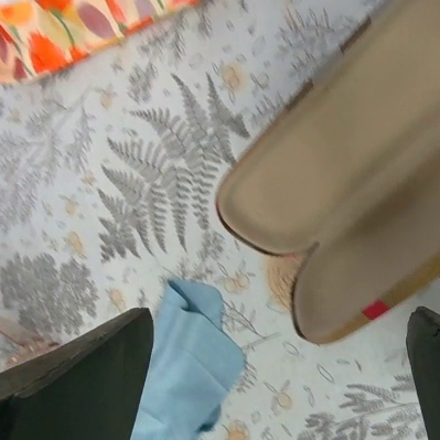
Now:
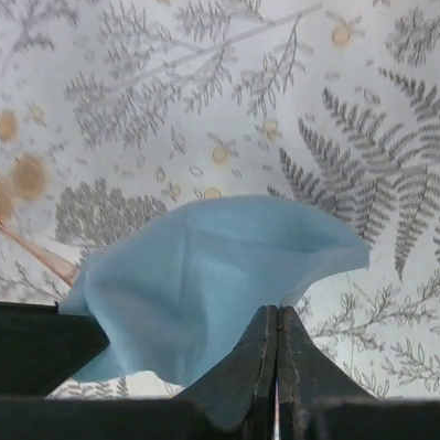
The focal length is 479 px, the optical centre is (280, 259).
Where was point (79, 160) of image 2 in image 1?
[3, 245]
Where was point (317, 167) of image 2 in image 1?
[118, 192]
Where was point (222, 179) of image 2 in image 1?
[75, 223]
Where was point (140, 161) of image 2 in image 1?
[32, 231]
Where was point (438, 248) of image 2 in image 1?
[198, 219]
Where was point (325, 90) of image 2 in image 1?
[108, 139]
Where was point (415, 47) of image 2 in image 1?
[143, 89]
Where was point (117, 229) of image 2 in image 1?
[33, 285]
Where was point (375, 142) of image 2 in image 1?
[143, 161]
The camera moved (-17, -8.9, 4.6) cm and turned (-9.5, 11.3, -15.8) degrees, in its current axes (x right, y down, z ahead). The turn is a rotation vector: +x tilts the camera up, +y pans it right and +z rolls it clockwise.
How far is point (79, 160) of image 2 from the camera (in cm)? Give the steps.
Same point in image 1: (3, 245)
Lens distortion: small
Corrected for the turn = (3, 245) rotated by (9.5, -11.3, 15.8) degrees = (-124, 52)
Disparity in x = -124 - 79 = -203 px
Pixels from centre = -124 - 280 = -404 px
Depth = (focal length * move right - pixels from centre * move ahead) / disparity = (479 * (-17) - (-404) * 4.6) / (-203) = (-8143 - (-1858.4)) / (-203) = -6284.6 / (-203) = 31.0 cm
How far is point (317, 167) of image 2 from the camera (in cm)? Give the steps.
Same point in image 1: (118, 192)
Lens distortion: small
Corrected for the turn = (118, 192) rotated by (9.5, -11.3, 15.8) degrees = (34, 36)
Disparity in x = 34 - 317 = -283 px
Pixels from centre = 34 - 280 = -246 px
Depth = (focal length * move right - pixels from centre * move ahead) / disparity = (479 * (-17) - (-246) * 4.6) / (-283) = (-8143 - (-1131.6)) / (-283) = -7011.4 / (-283) = 24.8 cm
